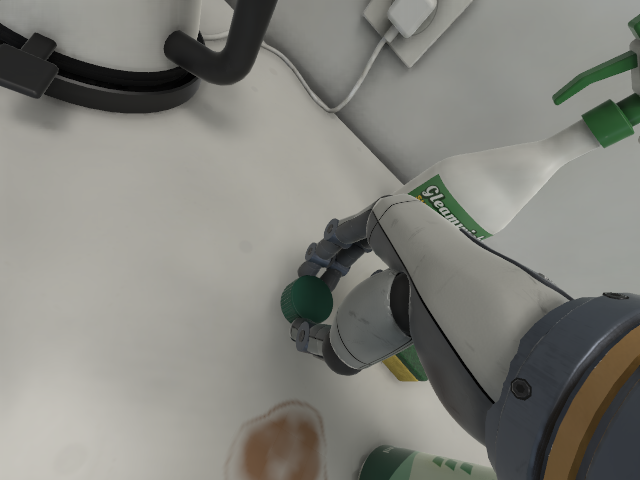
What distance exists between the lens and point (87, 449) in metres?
0.144

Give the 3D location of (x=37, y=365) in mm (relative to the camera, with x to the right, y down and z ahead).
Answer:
(-150, 67, 146)

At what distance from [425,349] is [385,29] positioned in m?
0.374

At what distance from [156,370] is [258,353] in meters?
0.068

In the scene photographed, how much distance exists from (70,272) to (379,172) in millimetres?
366

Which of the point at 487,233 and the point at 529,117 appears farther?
the point at 529,117

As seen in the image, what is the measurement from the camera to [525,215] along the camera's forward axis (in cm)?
40.9

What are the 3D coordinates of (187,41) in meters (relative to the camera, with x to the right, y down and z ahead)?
(-0.100, -0.150, 0.208)

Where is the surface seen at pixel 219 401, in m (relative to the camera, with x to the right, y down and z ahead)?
(-0.068, 0.109, 0.186)

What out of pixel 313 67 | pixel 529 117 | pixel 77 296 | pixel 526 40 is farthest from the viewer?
pixel 313 67

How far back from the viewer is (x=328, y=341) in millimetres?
126

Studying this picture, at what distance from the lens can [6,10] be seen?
0.542 feet

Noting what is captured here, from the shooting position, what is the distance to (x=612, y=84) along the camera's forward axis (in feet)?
0.933

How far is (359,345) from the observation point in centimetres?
10.5

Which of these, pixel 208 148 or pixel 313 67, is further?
pixel 313 67

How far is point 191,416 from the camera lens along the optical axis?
174mm

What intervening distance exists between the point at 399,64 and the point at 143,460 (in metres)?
0.445

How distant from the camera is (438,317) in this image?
0.076 meters

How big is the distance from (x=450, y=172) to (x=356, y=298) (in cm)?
23.1

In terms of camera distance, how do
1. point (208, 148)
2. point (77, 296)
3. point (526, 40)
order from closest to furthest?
point (77, 296) < point (208, 148) < point (526, 40)

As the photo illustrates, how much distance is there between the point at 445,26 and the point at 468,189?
18.5cm

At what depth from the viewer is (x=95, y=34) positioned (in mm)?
180

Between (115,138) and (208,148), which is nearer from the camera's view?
(115,138)
